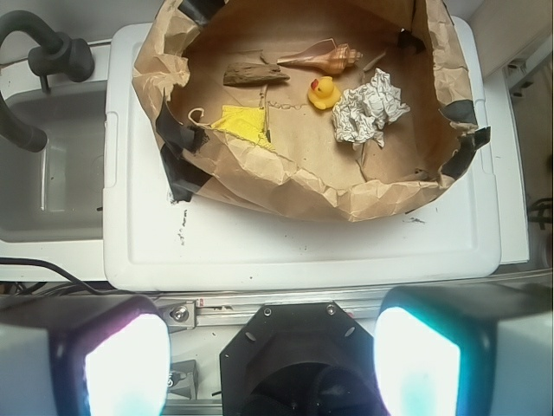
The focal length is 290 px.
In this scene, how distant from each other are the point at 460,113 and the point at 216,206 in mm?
222

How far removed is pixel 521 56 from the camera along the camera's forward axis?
252 millimetres

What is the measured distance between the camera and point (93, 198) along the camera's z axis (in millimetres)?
316

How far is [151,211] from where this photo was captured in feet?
0.97

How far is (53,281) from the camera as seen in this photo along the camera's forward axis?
0.31 meters

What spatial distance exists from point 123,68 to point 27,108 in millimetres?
142

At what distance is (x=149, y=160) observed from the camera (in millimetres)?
298

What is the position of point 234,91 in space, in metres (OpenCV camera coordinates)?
(-0.031, -0.130, 0.304)

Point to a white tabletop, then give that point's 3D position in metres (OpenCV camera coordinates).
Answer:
(286, 243), at (0.024, 0.031, 0.289)

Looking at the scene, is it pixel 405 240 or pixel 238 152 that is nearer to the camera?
pixel 238 152

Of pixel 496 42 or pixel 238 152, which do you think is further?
pixel 496 42

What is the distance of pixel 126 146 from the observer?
298 millimetres

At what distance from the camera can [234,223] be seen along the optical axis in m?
0.29

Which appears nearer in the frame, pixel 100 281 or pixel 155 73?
pixel 155 73

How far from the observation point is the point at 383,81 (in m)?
0.26

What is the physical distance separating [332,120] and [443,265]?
0.19 metres

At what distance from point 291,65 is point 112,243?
26.8cm

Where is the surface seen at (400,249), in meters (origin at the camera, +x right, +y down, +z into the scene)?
(0.139, 0.037, 0.285)

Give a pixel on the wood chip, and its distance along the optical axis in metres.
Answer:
[253,74], 0.288 metres
